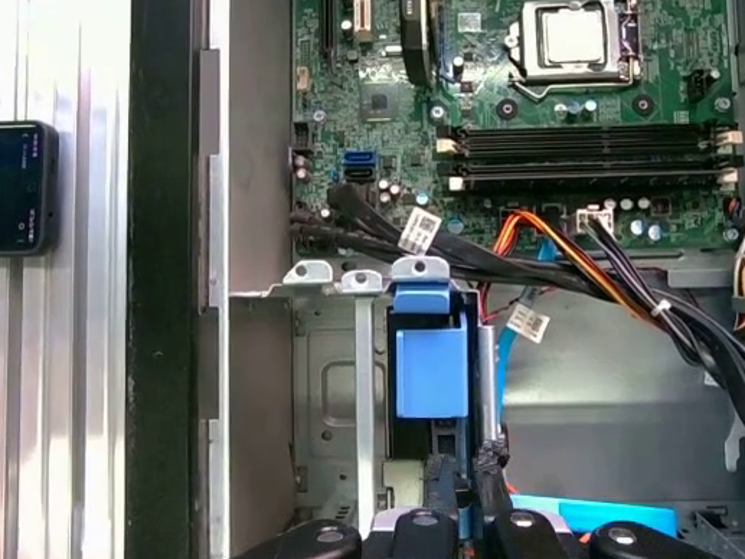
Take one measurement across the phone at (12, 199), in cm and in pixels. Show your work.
True size ≈ 8.0 cm
Edges: (12, 121), (12, 255)
Size in the image = 255 - 121 = 134 px
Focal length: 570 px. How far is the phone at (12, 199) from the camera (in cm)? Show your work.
Depth = focal length × true size / size in the image = 570 × 8.0 / 134 = 34.0 cm
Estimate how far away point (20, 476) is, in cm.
33.3
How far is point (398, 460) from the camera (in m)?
0.174
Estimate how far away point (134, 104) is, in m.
0.162
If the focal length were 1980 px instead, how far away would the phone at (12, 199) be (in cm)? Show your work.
Depth = focal length × true size / size in the image = 1980 × 8.0 / 134 = 118.2 cm
